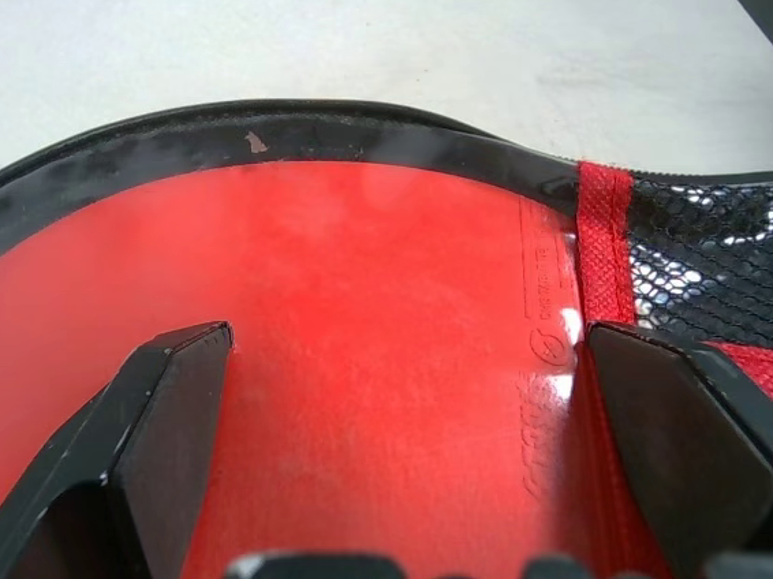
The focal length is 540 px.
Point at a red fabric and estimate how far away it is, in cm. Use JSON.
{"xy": [604, 186], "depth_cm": 11.5}
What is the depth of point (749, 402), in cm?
6.6
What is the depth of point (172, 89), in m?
0.17
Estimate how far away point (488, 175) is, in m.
0.13
